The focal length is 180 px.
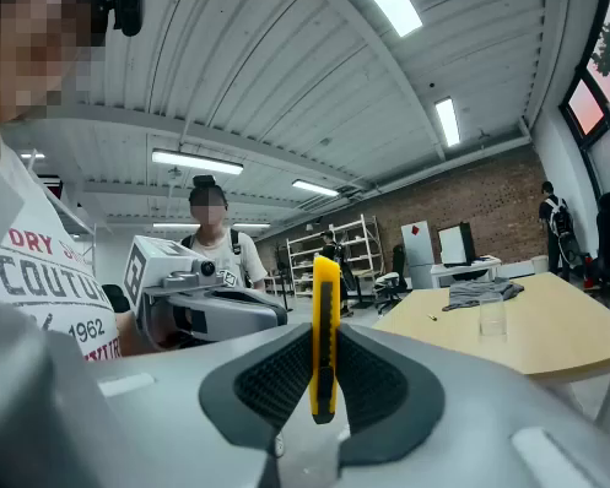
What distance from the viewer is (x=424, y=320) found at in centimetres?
76.3

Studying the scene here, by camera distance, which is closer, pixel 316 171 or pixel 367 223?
pixel 316 171

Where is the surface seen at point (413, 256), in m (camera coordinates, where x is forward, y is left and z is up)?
(3.517, -2.267, -0.292)

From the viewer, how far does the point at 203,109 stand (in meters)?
1.74

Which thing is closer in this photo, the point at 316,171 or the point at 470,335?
the point at 470,335

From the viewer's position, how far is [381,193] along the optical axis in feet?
14.45

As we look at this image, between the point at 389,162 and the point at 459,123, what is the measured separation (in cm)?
161.4

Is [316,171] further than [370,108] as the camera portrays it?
Yes

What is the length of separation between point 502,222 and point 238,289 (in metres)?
4.51

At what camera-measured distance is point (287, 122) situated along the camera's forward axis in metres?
2.19

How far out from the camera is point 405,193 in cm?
402.3

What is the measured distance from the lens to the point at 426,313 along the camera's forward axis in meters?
0.83

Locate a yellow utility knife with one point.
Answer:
(325, 341)

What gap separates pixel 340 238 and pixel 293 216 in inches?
67.07

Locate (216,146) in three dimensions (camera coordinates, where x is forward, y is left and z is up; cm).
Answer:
(223.1, 121.2, 128.4)

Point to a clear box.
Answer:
[492,314]

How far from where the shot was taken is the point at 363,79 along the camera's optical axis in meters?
1.53

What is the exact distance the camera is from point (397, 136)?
2625 mm

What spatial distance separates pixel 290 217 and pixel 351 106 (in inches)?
168.97
